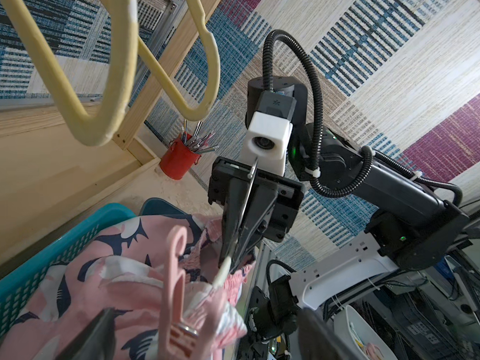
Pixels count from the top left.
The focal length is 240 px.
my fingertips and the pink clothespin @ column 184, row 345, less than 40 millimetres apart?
Yes

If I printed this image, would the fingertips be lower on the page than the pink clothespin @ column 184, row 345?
No

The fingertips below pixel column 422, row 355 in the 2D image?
No

